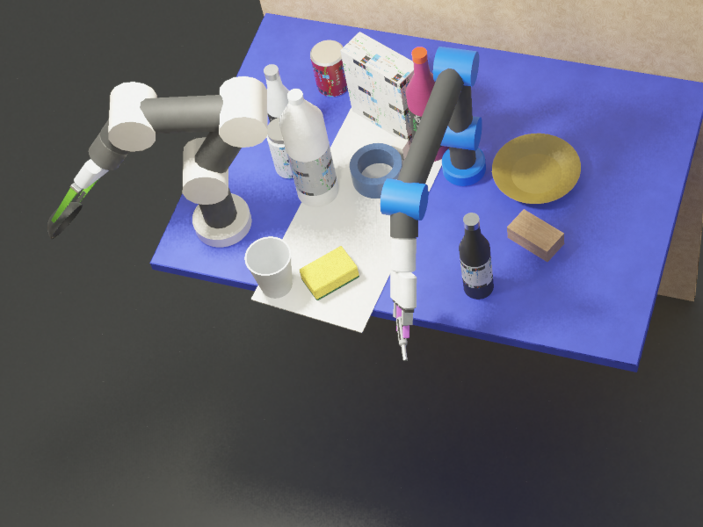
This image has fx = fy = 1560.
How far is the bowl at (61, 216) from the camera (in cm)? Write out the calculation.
Real span ≈ 8.0 cm
Edges: (48, 230), (76, 202)
Apparent span = sqrt((76 - 48)^2 + (230 - 202)^2) = 40 px
Depth = focal length * real span / apparent span = 1560 * 8.0 / 40 = 312.0 cm
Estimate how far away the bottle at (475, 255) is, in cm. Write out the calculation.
Real span ≈ 6.0 cm
Edges: (459, 257), (491, 254)
Apparent span = sqrt((491 - 459)^2 + (257 - 254)^2) = 32 px
Depth = focal length * real span / apparent span = 1560 * 6.0 / 32 = 292.5 cm
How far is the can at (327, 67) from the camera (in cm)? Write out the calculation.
Real span ≈ 12.3 cm
Edges: (324, 40), (332, 96)
Apparent span = sqrt((332 - 324)^2 + (96 - 40)^2) = 57 px
Depth = focal length * real span / apparent span = 1560 * 12.3 / 57 = 336.6 cm
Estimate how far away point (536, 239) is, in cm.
308.5
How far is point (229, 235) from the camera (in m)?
3.191
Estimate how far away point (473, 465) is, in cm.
382.8
